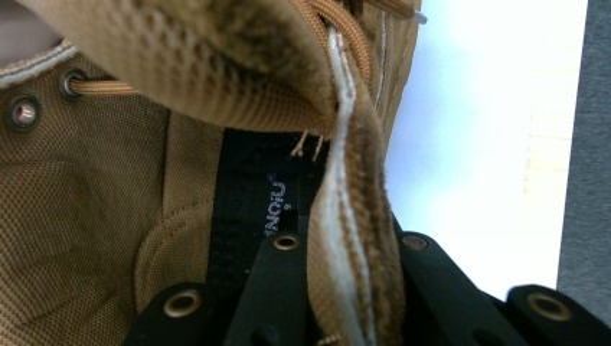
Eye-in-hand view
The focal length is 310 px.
**Estimate the true distance between pixel (431,144) and pixel (414,107).**
0.03 m.

**What's the camera depth reading for pixel (273,242)?
Options: 0.08 m | 0.14 m**
0.08 m

**Quick check: how far is pixel (273,242) from pixel (506,242)?
Options: 0.06 m | 0.11 m | 0.19 m | 0.04 m**
0.19 m

**Pixel (431,144) closer than pixel (388,291)?
Options: No | Yes**
No

**Pixel (506,242) is how far from the camera?
Options: 0.35 m | 0.21 m**
0.21 m

